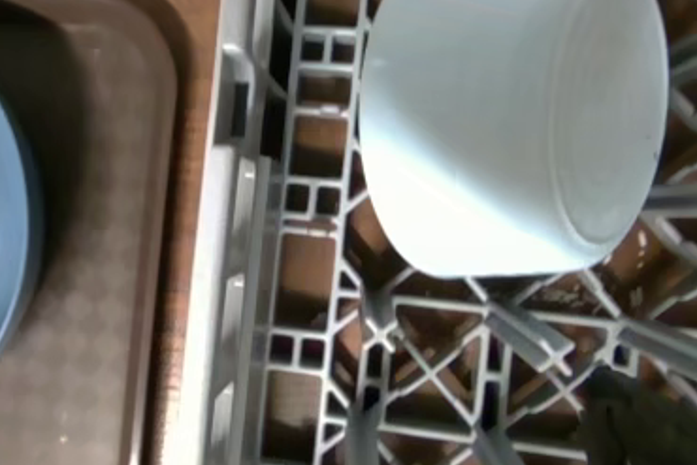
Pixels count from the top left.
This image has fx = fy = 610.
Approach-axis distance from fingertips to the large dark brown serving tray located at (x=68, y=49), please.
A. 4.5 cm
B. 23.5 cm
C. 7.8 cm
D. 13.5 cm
B.
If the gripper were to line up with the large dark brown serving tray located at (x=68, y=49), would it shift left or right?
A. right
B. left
B.
